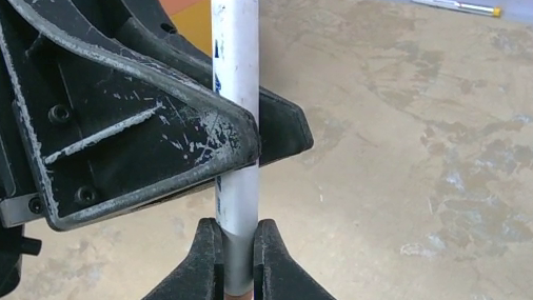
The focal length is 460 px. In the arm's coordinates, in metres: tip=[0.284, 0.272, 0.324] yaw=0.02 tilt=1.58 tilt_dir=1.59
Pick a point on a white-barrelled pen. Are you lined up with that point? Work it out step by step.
White-barrelled pen: pixel (235, 2)
Where the gripper would land, going straight down: (240, 228)
Error right in the picture ~ 0.022 m
Error up in the picture ~ 0.024 m
Picture right, in the arm's axes = (cos(yaw), sin(yaw)) = (cos(0.02), sin(0.02)) = (1.000, 0.020)
Picture up, in the arm's axes = (-sin(yaw), cos(yaw)) = (-0.020, 1.000)
Move = error right * picture right + error up * picture up = 0.022 * (1.000, 0.020) + 0.024 * (-0.020, 1.000) = (0.022, 0.024) m
Goal = tip + move = (0.284, 0.272) + (0.022, 0.024) = (0.306, 0.296) m
Distance to move = sqrt(0.022**2 + 0.024**2) = 0.033 m
Lined up (within 0.02 m)? 0.033 >= 0.02, so no
